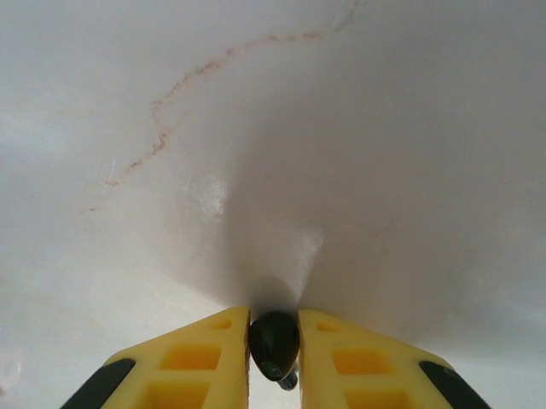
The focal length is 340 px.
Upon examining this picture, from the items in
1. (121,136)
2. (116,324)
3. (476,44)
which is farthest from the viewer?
(116,324)

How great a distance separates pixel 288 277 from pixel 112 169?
51mm

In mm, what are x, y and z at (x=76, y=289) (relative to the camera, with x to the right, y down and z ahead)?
(-63, 28, 108)

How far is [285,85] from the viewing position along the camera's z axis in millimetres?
62

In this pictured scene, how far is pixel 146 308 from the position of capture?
105mm

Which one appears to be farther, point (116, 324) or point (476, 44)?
point (116, 324)

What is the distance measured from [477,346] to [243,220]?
0.066 m

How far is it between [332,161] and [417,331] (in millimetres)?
51

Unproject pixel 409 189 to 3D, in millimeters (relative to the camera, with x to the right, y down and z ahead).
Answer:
(28, -3, 66)

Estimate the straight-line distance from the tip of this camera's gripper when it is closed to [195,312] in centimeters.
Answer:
2.5

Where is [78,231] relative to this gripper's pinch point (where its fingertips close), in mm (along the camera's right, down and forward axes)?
(-56, -26, 0)

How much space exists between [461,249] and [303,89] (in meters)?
0.047

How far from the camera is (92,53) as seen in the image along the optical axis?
67 millimetres

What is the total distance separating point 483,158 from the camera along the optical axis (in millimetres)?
60

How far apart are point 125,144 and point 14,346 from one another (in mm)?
121

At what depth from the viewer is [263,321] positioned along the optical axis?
8.6cm

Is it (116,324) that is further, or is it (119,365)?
(116,324)

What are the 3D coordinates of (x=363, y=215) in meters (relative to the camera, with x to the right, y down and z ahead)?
(0.020, 0.002, 0.072)

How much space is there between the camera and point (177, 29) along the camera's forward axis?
61mm

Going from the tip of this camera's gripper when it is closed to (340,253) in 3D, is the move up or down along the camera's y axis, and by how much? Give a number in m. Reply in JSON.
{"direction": "up", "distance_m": 0.022}

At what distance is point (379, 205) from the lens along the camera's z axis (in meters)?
0.070

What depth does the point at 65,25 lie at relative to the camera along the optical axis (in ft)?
0.214

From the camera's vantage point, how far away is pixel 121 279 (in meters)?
0.101

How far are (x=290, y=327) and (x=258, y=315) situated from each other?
1.3 cm

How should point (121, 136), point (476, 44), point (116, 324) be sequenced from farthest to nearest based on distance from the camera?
point (116, 324) → point (121, 136) → point (476, 44)

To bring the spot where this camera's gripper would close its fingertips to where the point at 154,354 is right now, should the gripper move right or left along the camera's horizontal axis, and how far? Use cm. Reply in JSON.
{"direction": "left", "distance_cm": 2.4}
